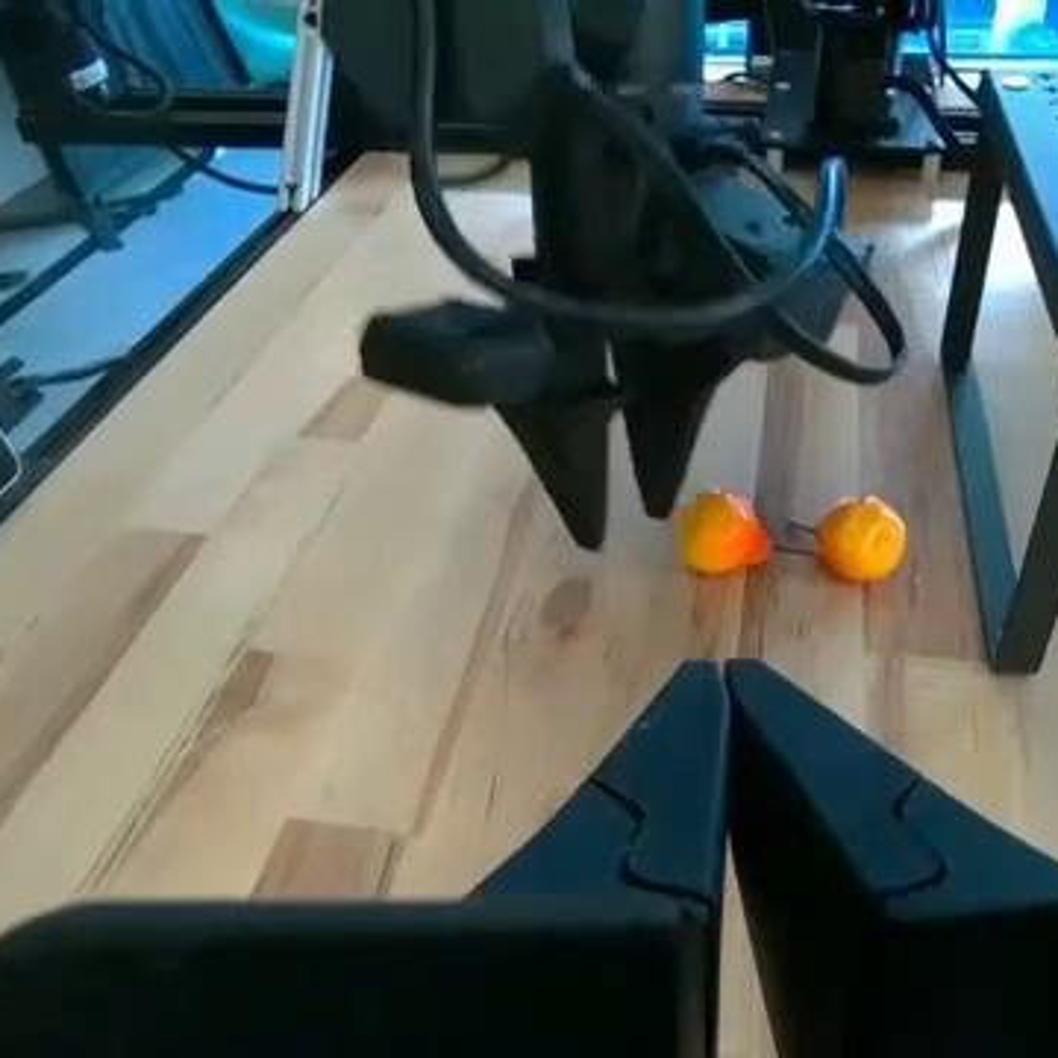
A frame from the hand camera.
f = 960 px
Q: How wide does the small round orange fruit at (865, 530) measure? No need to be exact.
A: 0.03 m
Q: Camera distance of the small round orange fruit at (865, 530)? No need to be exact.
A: 0.35 m
